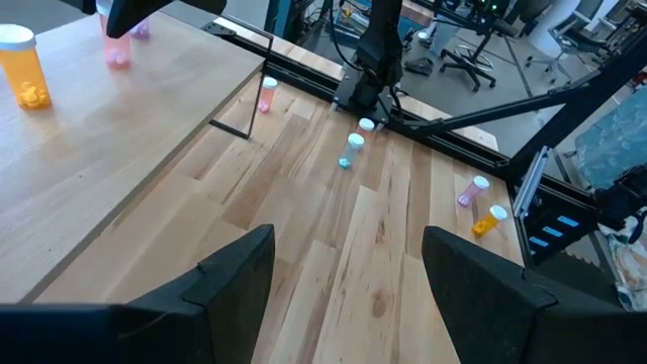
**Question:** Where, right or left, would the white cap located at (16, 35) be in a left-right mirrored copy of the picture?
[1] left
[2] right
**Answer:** 2

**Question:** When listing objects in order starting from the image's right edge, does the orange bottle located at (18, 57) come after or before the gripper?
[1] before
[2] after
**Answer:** 2

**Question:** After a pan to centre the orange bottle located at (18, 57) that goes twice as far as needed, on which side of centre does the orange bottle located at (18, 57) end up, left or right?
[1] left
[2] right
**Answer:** 2

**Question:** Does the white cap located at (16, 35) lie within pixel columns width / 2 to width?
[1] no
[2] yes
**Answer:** 1

